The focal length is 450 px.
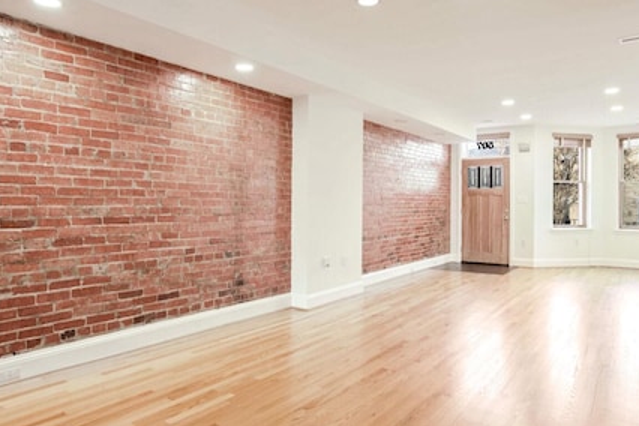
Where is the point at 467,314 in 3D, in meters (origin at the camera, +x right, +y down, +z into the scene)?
(1.60, 1.09, 4.93)

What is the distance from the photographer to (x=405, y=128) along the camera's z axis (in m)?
7.22

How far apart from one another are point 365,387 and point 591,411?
131 cm

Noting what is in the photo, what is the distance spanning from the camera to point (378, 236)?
6911 millimetres

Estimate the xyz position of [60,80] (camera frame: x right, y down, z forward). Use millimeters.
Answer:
(-1863, -958, 3258)

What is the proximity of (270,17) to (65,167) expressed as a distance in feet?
6.47

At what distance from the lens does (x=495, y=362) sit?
3441mm

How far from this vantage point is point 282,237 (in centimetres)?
517

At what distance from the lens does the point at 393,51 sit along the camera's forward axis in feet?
14.8

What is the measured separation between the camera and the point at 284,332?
13.9 feet

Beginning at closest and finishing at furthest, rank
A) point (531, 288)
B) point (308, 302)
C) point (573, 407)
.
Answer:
1. point (573, 407)
2. point (308, 302)
3. point (531, 288)

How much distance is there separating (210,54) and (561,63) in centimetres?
369

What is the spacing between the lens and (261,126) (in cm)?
487

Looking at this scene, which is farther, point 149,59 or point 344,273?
point 344,273

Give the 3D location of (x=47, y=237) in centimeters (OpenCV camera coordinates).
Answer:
(-190, 17, 320)

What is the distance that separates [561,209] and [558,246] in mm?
766

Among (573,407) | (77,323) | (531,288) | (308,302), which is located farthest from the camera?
(531,288)

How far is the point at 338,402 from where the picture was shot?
9.02 feet

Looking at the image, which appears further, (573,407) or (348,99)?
(348,99)

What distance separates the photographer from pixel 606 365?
3386mm

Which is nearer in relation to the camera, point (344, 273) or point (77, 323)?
point (77, 323)

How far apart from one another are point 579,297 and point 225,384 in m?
4.87

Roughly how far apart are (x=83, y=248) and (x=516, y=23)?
3.88m
